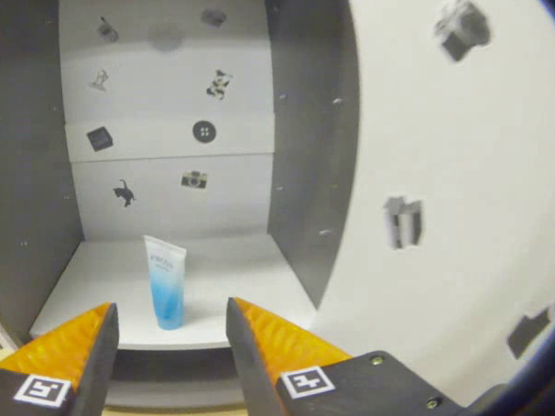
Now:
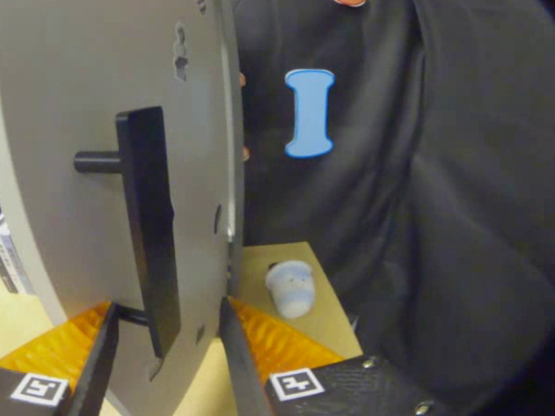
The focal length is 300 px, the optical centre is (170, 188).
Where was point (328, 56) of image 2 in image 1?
hidden
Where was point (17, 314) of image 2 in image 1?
hidden
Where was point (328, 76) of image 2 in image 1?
hidden
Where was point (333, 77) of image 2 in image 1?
hidden
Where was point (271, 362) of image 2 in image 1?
on the gripper
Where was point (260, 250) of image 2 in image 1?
hidden
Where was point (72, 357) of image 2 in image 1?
on the gripper
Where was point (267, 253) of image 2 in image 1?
hidden
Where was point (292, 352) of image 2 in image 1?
on the gripper
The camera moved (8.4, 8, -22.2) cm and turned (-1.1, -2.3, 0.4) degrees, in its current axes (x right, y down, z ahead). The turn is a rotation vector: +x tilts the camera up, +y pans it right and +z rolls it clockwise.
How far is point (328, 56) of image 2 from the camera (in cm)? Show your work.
Match in image 1: hidden, so can't triangulate
Estimated depth: about 72.6 cm
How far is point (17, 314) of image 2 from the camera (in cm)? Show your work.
Match in image 1: hidden, so can't triangulate
Estimated depth: about 71.2 cm
